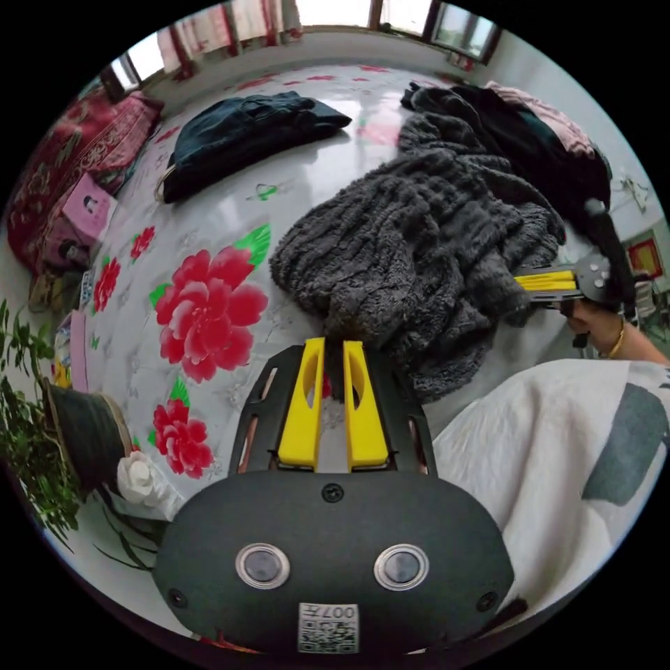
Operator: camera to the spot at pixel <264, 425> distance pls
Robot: 0.069 m
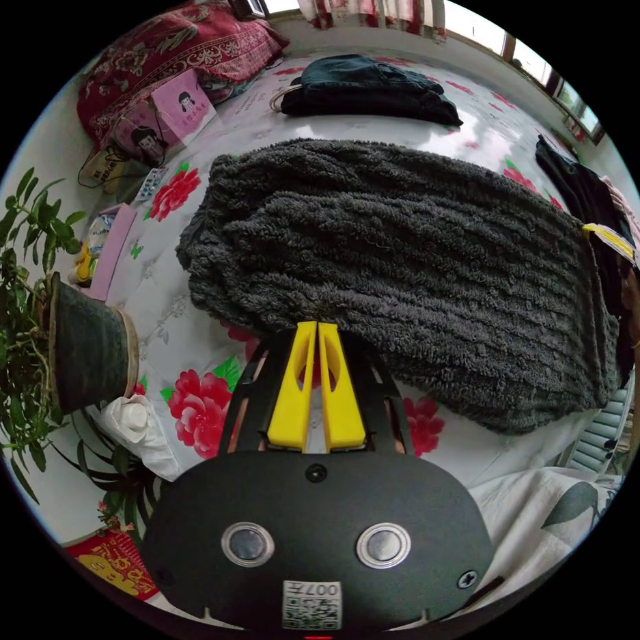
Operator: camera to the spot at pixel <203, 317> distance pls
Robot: 0.204 m
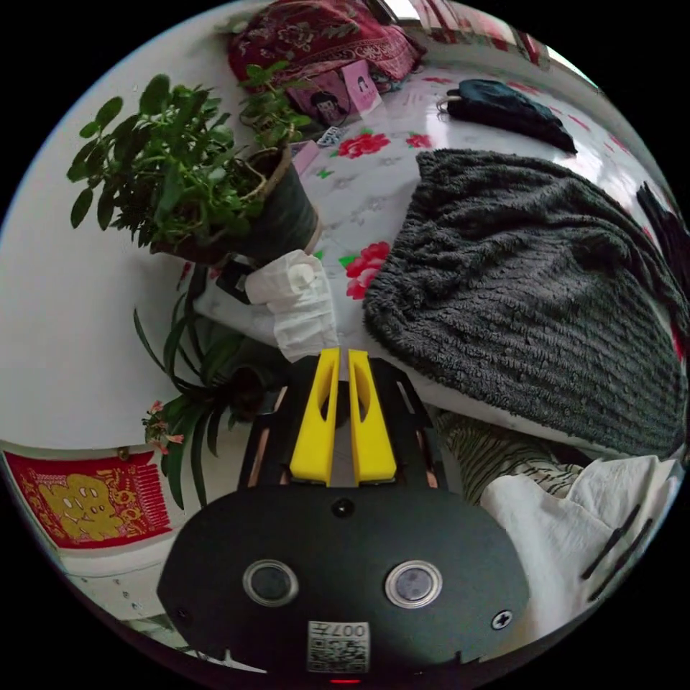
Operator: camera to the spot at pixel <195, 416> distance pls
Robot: 0.479 m
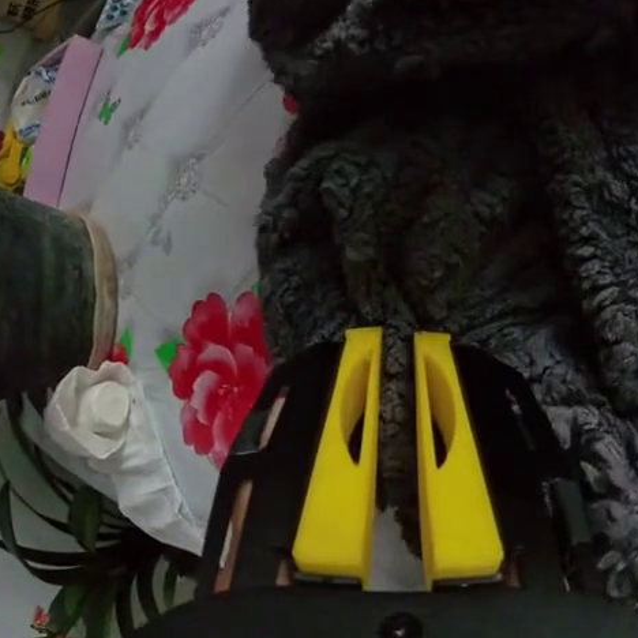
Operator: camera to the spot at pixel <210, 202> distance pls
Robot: 0.243 m
